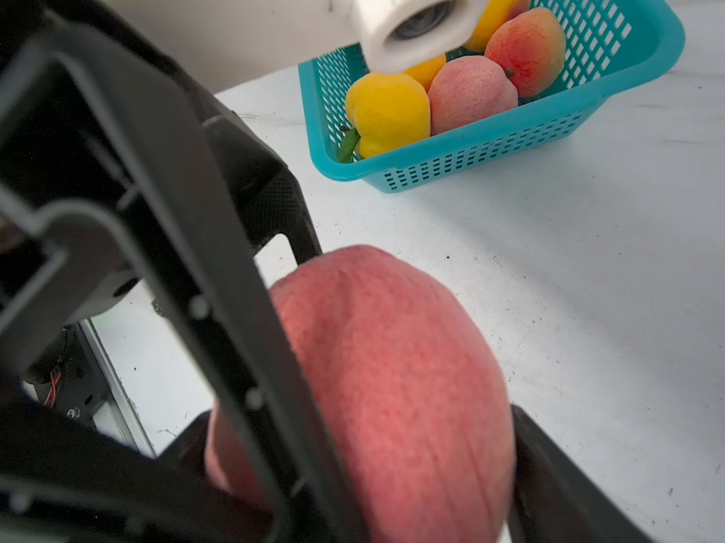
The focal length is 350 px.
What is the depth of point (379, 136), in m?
0.290
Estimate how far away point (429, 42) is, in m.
0.105
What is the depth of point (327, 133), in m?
0.297
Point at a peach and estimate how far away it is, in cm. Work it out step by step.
Pixel: (526, 46)
Opposite edges: (508, 21), (556, 78)
Apparent span = √((556 − 508)² + (78 − 21)²) = 75 px
Real span ≈ 6.3 cm
Depth = focal length × real span ÷ apparent span = 350 × 6.3 ÷ 75 = 29.4 cm
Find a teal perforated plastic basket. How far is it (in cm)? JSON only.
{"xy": [618, 20], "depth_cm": 26.3}
